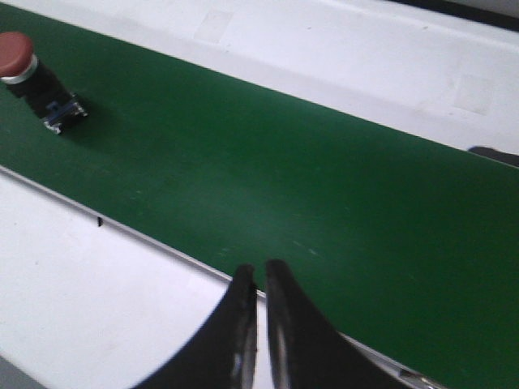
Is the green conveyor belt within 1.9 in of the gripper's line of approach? No
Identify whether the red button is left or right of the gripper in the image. Left
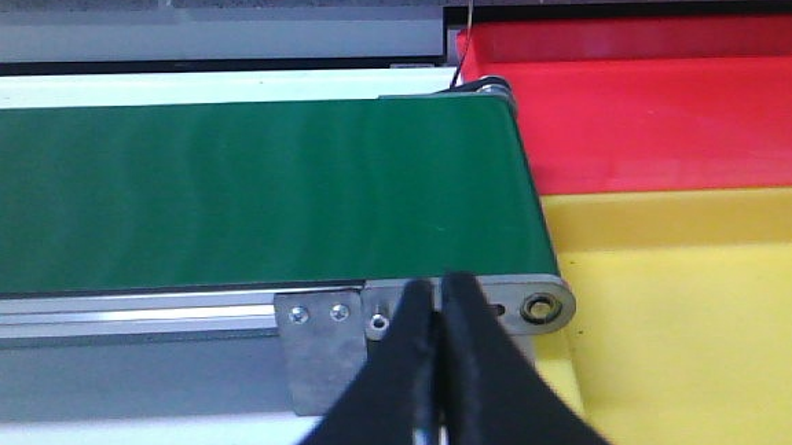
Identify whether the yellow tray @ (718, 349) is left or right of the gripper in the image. Right
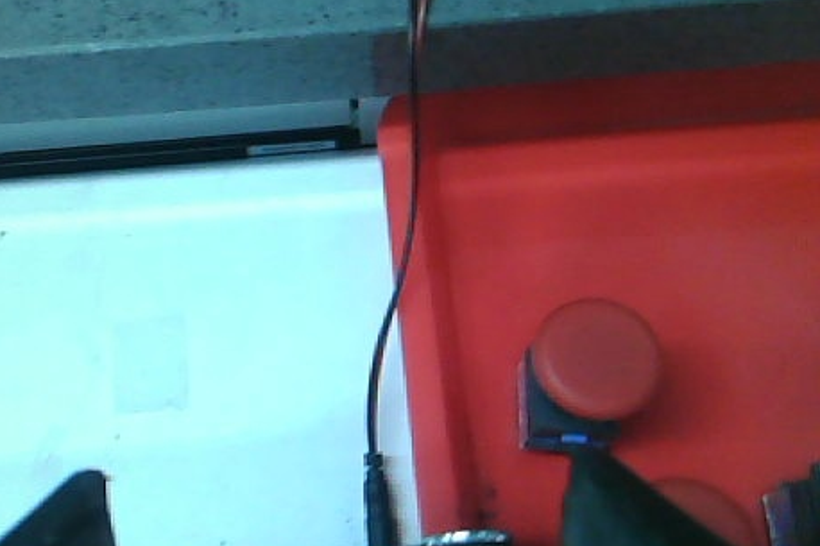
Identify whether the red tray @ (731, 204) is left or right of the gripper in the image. Right
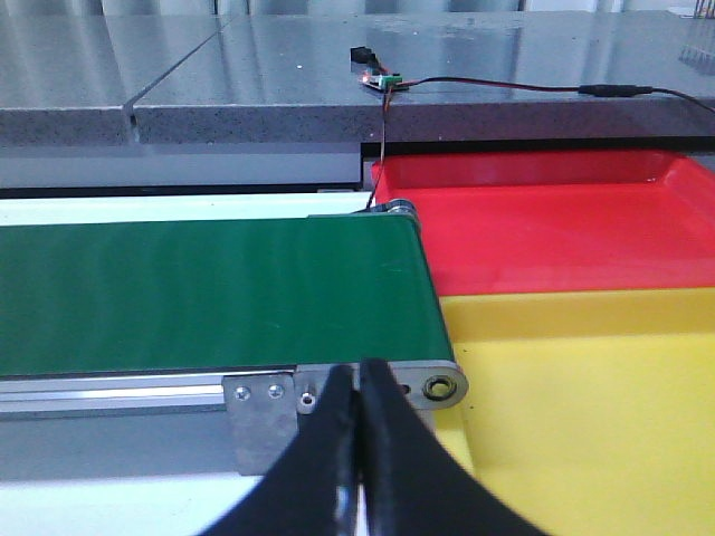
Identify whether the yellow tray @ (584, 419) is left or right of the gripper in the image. Right
